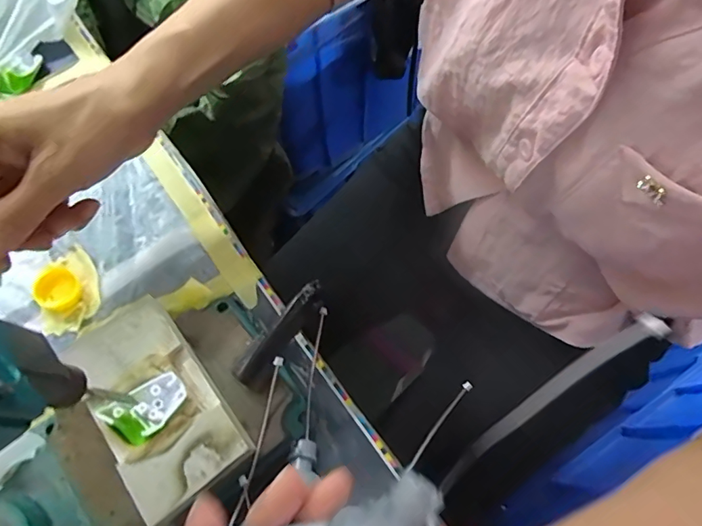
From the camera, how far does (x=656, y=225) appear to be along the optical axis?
22.1 centimetres

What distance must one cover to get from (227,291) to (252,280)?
1.9 centimetres

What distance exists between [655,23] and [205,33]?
24.2cm

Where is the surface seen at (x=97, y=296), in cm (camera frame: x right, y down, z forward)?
(-18.0, 2.4, 33.3)

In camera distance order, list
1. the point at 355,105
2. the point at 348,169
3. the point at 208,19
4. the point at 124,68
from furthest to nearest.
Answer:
the point at 348,169 → the point at 355,105 → the point at 208,19 → the point at 124,68

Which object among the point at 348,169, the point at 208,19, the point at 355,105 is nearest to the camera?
the point at 208,19

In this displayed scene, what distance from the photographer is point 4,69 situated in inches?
15.36

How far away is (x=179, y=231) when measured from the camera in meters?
0.35

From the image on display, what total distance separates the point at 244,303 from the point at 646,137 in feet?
0.84

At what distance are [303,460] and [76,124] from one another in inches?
8.94

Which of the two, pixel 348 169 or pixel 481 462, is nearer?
pixel 481 462

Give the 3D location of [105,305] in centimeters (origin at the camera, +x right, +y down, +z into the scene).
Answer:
(-17.2, 3.0, 32.8)

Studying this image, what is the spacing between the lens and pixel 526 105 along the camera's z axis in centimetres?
24.9

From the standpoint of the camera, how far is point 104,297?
0.33 m

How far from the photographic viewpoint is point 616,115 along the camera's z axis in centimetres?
20.8

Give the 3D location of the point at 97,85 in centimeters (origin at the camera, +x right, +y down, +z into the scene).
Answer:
(-13.8, -9.7, 25.4)

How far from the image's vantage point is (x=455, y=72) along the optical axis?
29.3 centimetres

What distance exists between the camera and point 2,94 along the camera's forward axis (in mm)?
383

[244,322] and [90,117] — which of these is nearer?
[90,117]

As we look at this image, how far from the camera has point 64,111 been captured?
0.24 metres

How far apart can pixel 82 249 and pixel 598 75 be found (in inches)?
13.59

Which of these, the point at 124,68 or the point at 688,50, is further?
the point at 124,68

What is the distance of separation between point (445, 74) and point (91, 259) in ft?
0.93
